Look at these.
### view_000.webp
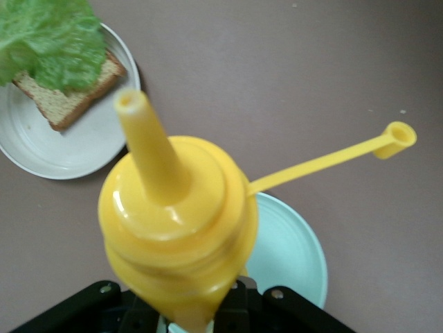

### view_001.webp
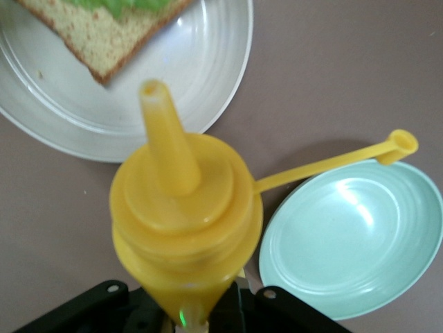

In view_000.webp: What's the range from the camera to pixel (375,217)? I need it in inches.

Roughly 12.2 in.

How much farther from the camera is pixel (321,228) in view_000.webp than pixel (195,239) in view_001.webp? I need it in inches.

9.2 in.

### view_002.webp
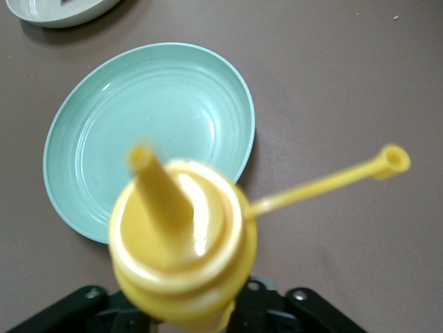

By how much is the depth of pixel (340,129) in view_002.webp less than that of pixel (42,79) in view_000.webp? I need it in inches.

3.1 in.

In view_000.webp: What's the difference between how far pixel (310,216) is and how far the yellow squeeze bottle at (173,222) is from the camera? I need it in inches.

Roughly 9.5 in.

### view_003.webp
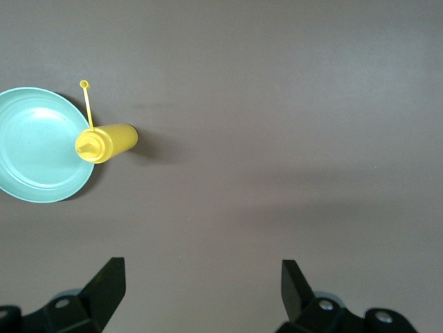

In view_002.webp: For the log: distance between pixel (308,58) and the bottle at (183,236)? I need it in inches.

Roughly 9.1 in.

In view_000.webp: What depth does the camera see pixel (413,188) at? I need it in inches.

Roughly 12.1 in.

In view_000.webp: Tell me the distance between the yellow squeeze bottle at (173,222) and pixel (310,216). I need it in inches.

Roughly 10.7 in.

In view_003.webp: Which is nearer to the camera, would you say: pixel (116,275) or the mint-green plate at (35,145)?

Pixel (116,275).

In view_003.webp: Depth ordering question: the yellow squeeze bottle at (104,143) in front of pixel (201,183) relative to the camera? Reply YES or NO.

YES.

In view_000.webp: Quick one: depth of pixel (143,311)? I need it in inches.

Roughly 3.7 in.

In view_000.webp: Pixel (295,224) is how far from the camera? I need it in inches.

Roughly 11.8 in.

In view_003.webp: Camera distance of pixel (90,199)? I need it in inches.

Roughly 19.8 in.

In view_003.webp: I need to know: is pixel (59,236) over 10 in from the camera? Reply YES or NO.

YES.

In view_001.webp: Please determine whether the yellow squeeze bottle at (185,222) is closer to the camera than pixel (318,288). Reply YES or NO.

YES.

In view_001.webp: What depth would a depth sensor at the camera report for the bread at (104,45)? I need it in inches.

Roughly 7.3 in.

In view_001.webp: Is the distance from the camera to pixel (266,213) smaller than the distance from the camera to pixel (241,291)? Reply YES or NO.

NO.

